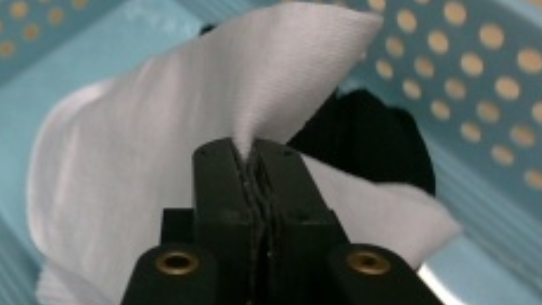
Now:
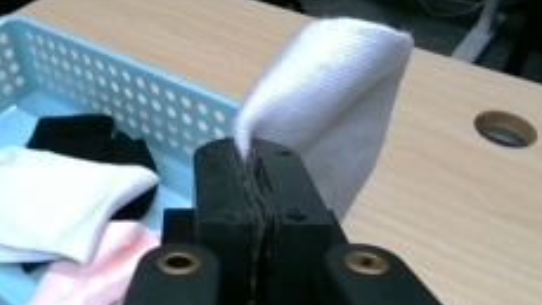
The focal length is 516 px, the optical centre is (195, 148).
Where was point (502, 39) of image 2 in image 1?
out of view
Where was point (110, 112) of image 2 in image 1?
hidden
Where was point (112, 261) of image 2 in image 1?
out of view
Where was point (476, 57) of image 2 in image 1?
out of view
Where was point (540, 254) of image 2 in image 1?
out of view
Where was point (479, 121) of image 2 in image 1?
out of view
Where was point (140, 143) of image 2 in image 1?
[406, 122]
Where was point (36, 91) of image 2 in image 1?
out of view
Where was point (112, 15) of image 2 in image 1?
out of view
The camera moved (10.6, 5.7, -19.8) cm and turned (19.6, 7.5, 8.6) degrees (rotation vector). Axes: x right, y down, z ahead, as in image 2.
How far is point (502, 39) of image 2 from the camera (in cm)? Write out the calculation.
Match in image 1: out of view, so can't triangulate
Depth by eye: about 158.6 cm
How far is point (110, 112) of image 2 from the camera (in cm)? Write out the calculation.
Match in image 1: hidden, so can't triangulate
Depth by eye: about 44.8 cm
